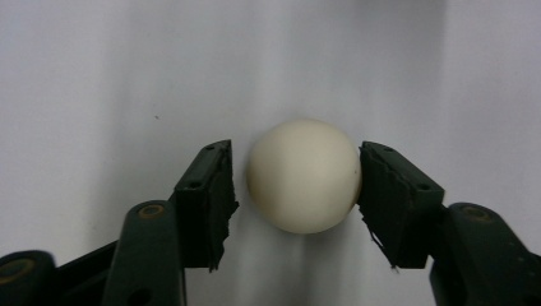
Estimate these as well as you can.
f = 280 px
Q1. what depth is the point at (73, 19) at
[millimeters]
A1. 126 mm

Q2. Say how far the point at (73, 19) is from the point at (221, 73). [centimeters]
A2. 7.3 cm

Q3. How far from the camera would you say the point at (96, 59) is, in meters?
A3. 0.124 m

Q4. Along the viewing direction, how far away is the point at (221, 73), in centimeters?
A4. 12.3 cm

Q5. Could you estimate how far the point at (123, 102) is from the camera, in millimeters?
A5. 123 mm

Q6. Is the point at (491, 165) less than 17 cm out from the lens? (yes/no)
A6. Yes

